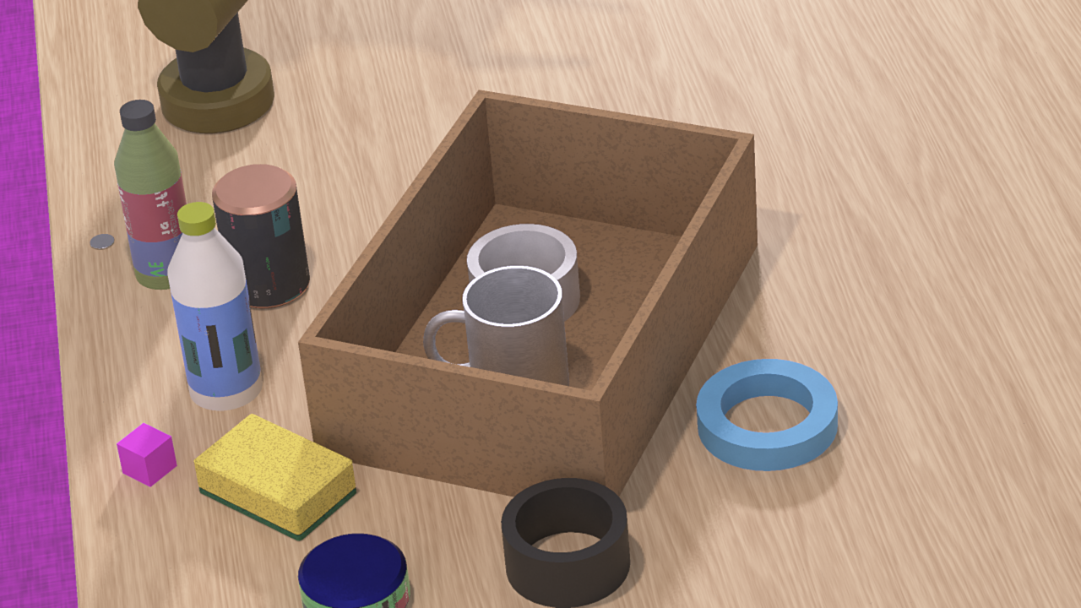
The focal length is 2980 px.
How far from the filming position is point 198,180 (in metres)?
2.80

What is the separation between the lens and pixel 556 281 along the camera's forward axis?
2.47 m

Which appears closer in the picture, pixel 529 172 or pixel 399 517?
pixel 399 517

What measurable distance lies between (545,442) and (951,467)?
13.04 inches

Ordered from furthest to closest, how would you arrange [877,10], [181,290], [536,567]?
[877,10]
[181,290]
[536,567]

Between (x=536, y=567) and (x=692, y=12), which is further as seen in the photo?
(x=692, y=12)

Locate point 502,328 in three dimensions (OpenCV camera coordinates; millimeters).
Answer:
(-31, 20, 2430)

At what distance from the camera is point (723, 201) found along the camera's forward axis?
2.53 metres

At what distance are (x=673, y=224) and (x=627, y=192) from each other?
0.165 ft

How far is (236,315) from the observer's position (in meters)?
2.48

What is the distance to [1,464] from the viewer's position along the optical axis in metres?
3.95

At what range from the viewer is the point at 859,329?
100.53 inches

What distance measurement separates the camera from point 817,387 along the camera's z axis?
2459mm

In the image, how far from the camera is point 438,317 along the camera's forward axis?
246.9 centimetres

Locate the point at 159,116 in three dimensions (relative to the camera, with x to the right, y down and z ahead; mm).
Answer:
(-370, -182, 2893)

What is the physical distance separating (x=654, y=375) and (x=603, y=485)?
13.3cm

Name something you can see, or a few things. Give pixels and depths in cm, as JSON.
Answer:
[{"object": "bottle", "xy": [213, 314], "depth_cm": 246.5}]

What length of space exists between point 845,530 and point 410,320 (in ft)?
1.50
